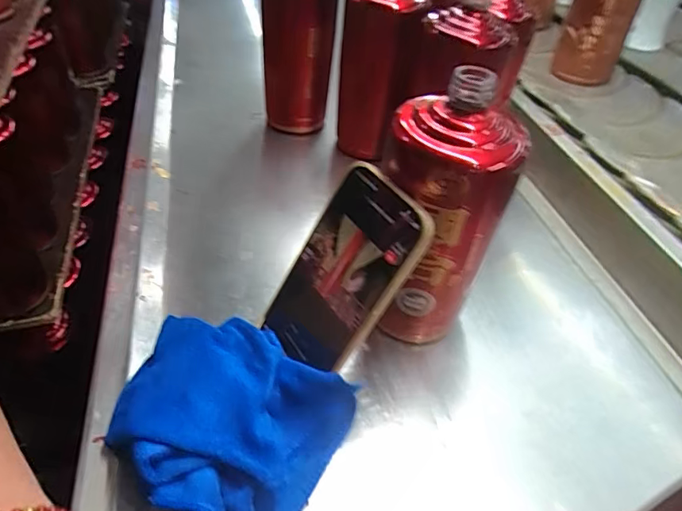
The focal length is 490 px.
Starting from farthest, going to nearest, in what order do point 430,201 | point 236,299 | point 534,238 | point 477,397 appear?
point 534,238, point 236,299, point 477,397, point 430,201

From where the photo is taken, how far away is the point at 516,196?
481 millimetres

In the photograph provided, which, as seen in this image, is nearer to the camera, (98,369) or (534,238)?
(98,369)

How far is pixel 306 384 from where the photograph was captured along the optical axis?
1.042 feet

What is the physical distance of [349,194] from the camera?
0.314m

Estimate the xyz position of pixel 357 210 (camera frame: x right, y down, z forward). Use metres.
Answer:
(0.010, -0.028, 0.307)

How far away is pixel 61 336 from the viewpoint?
0.608 meters

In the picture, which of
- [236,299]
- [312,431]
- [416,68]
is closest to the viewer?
[312,431]

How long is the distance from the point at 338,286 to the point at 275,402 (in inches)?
3.37

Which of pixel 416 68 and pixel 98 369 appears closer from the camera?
pixel 98 369

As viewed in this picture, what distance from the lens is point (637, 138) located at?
558mm

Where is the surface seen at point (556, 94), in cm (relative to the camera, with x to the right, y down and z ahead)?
(25.9, -19.5, 59.4)

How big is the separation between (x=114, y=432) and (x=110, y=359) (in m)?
0.073

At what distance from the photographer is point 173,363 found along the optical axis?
1.055 ft

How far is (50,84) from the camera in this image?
0.670 metres

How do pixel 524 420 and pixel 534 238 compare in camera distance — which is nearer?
pixel 524 420

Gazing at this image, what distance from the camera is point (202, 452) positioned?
0.264m

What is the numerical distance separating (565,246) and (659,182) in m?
0.122

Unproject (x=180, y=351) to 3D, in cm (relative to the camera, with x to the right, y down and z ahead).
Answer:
(-10.7, 6.4, 33.0)

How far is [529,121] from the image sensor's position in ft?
1.732

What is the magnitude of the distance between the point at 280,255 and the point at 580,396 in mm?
261

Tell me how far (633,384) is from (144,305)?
37.8cm

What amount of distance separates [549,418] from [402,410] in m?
0.104
